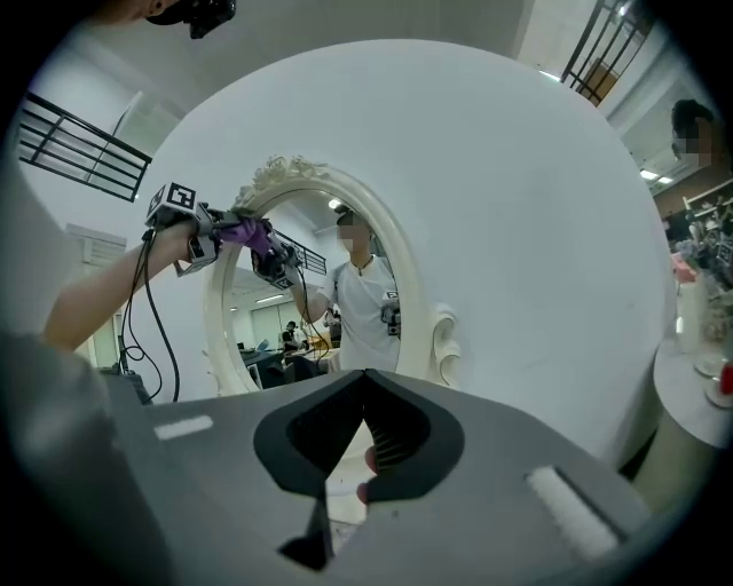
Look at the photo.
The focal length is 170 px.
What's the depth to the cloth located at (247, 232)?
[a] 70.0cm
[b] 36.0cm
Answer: b
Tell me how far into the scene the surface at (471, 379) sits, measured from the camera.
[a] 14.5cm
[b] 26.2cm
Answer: b
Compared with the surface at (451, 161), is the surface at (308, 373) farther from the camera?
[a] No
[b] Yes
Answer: b
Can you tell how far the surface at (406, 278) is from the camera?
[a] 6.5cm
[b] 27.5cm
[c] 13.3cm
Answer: b
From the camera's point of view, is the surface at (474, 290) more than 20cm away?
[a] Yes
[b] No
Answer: a
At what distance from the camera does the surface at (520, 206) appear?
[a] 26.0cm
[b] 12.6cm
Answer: a
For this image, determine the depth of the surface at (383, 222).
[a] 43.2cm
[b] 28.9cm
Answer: b
